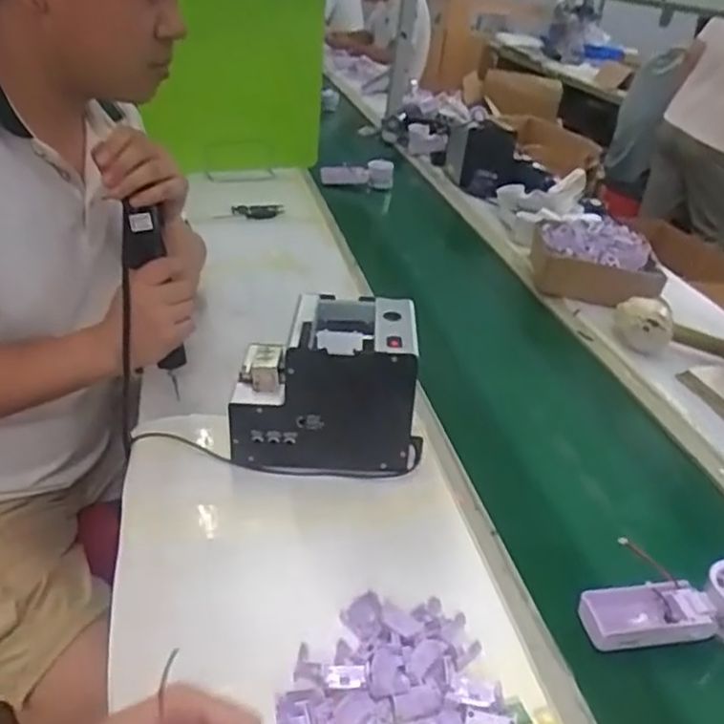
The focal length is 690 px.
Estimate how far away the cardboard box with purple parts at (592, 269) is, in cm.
122.4
